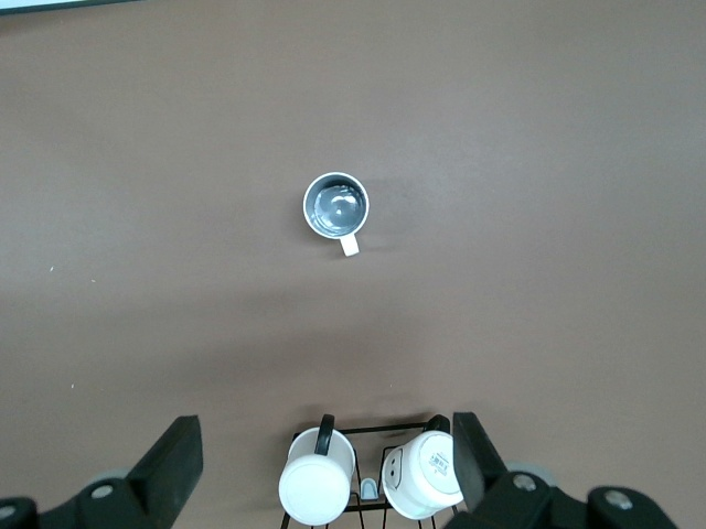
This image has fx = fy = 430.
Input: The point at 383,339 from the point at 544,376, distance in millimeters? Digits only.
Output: 254
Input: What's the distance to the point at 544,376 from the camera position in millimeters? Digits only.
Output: 651
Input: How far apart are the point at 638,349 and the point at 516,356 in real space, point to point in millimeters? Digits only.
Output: 185
